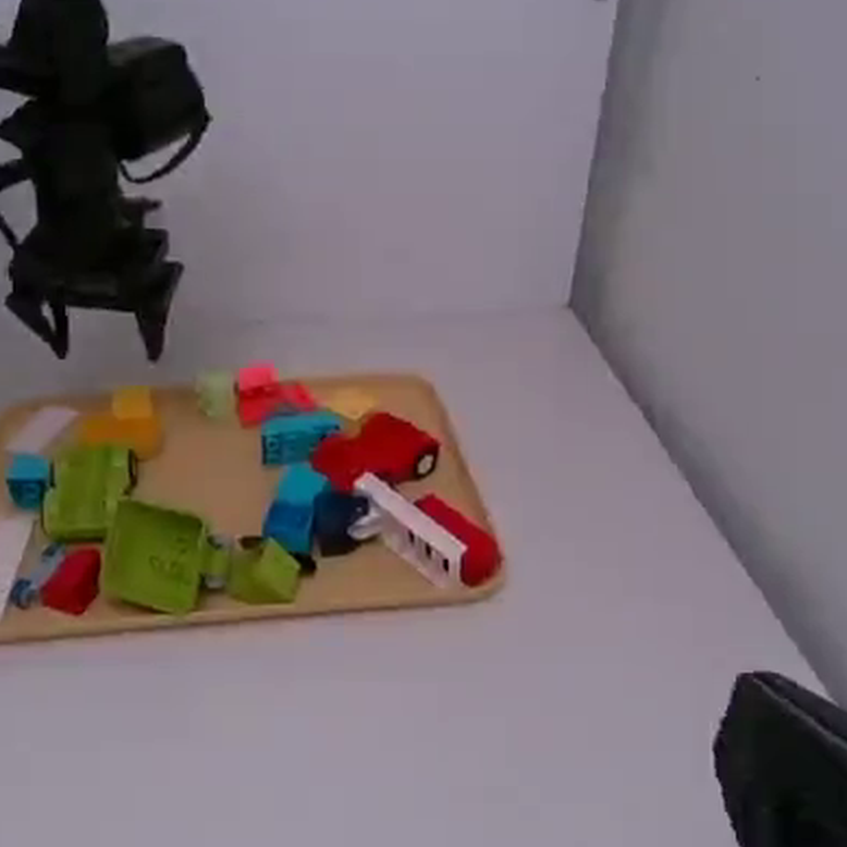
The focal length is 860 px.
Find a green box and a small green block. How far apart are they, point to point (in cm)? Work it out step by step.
Green box: pixel (151, 567), depth: about 55.7 cm
Small green block: pixel (262, 578), depth: about 54.6 cm
Gap across the image: about 7.3 cm
Depth gap = 55.7 - 54.6 = 1.1 cm
Distance = sqrt(gap across the image^2 + depth gap^2) = sqrt(7.3^2 + 1.1^2) = 7.4 cm
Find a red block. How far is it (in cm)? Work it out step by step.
Position in the image: (75, 586)
Opposite edges: (67, 611), (74, 550)
Span in pixels = sqrt((74 - 67)^2 + (611 - 550)^2) = 61 px
Real span: about 3.9 cm
Depth = focal length * real span / span in pixels = 860 * 3.9 / 61 = 55.0 cm
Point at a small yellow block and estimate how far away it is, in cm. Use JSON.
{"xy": [349, 403], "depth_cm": 72.3}
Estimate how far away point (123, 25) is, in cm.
72.0
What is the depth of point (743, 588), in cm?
57.6
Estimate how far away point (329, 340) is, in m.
0.850
